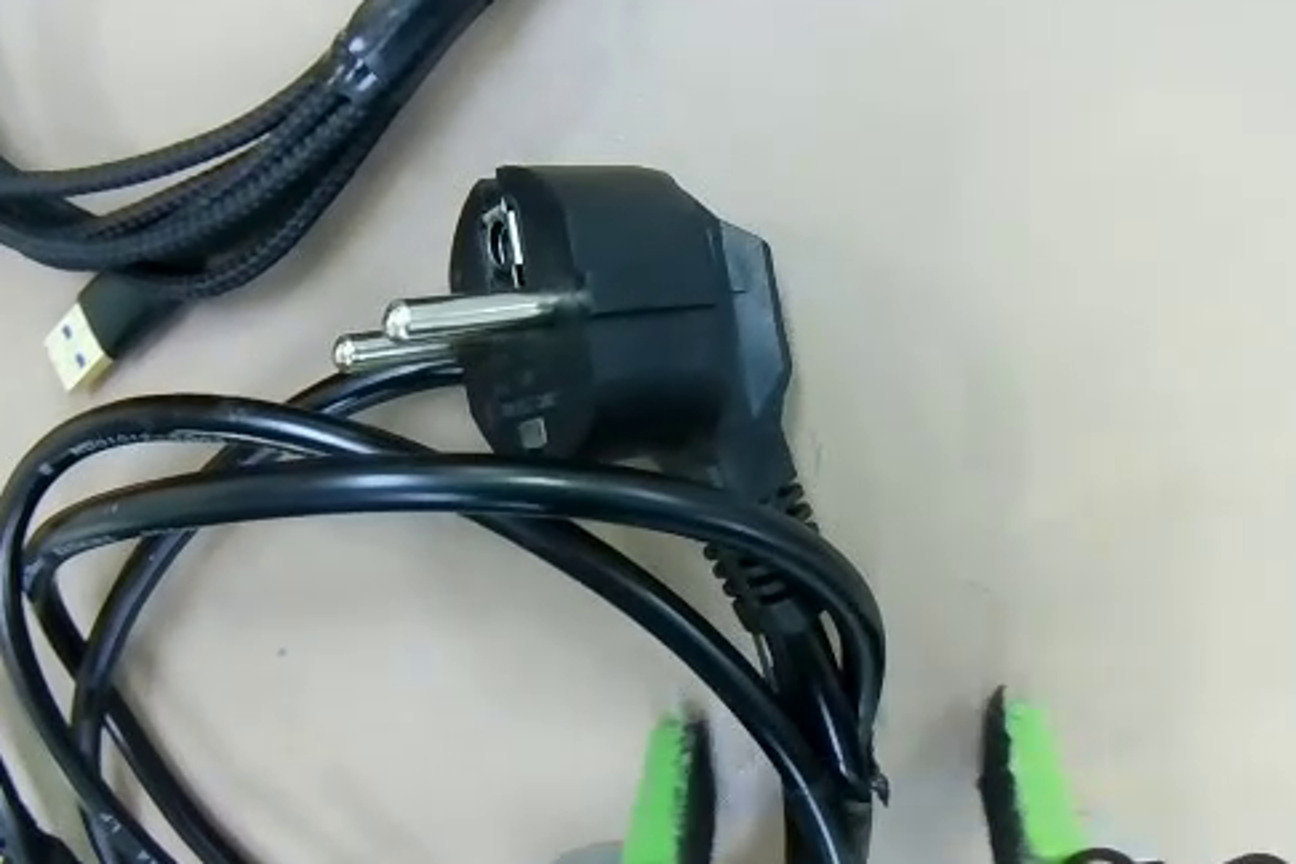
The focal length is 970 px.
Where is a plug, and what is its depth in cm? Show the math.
Position in the image: (612, 326)
Endpoints: (557, 456), (612, 168)
Span in the image = √((612 − 557)² + (456 − 168)²) = 293 px
Real span ≈ 3.5 cm
Depth = focal length × real span / span in the image = 970 × 3.5 / 293 = 11.6 cm
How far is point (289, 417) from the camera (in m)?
0.124
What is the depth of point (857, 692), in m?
0.134
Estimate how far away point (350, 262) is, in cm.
14.5
